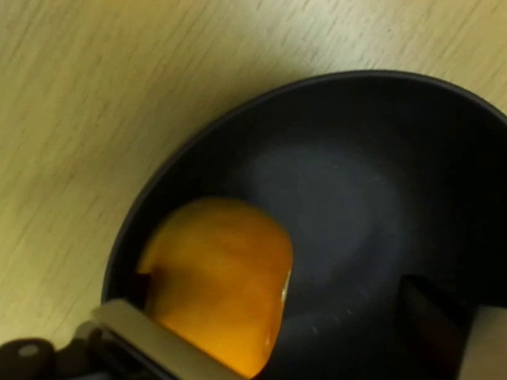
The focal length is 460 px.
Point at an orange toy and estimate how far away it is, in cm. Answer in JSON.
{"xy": [216, 259], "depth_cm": 15.5}
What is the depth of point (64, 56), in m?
0.184
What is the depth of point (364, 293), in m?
0.238
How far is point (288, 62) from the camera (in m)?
0.196
